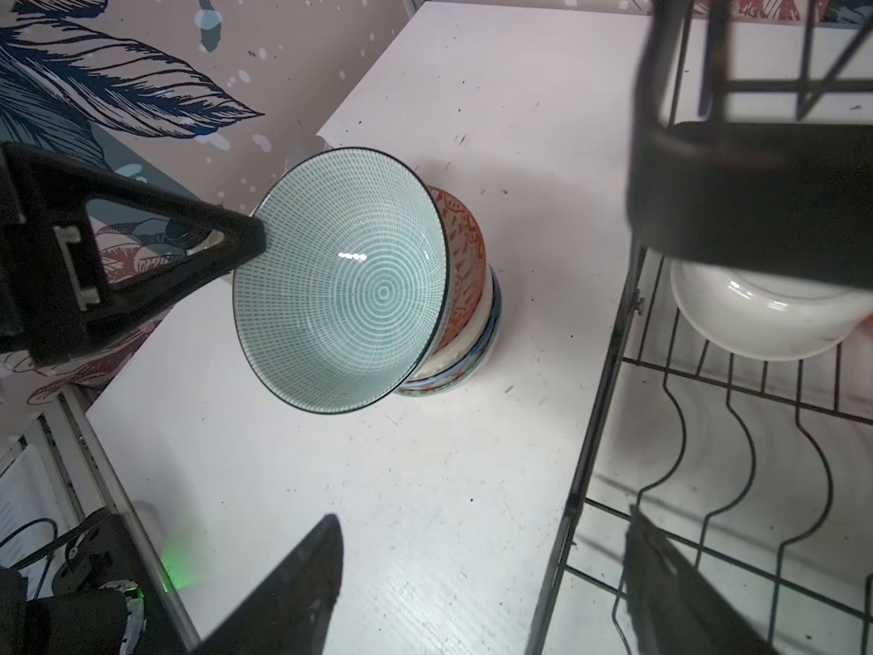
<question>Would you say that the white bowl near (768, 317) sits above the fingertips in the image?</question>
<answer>Yes.</answer>
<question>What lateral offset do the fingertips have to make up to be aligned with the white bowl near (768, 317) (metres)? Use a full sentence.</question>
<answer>The sideways correction needed to align the end effector with the white bowl near (768, 317) is 0.148 metres to the right.</answer>
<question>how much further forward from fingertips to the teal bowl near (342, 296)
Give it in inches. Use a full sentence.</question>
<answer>Along the gripper's pointing direction, the teal bowl near (342, 296) lies ahead of the fingertips by 5.2 inches.</answer>
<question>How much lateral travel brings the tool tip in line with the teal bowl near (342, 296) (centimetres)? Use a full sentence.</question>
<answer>Centering the tool tip on the teal bowl near (342, 296) calls for a sideways translation of 7.7 centimetres to the left.</answer>
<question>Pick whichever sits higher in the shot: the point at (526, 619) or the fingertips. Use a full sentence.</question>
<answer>In the shot, the fingertips appear higher than the point at (526, 619).</answer>
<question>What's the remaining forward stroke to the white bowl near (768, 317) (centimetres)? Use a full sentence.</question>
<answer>For the fingertips to be even with the white bowl near (768, 317), the arm must advance 10.7 centimetres.</answer>
